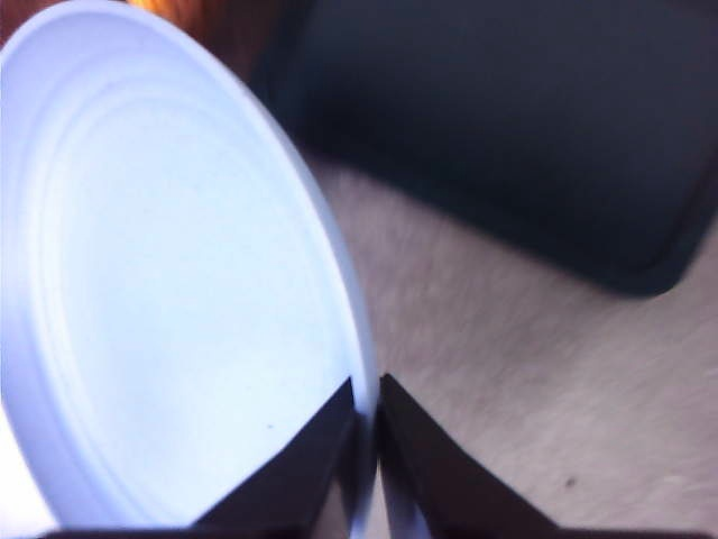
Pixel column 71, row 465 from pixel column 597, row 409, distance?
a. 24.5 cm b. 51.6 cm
a
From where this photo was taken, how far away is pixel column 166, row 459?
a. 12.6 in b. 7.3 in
b
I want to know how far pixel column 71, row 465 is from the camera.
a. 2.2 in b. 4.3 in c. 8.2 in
c
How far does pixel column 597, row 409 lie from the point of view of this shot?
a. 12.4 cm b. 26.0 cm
b
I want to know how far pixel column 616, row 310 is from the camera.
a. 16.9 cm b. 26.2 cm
b
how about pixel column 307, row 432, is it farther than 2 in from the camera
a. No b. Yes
b
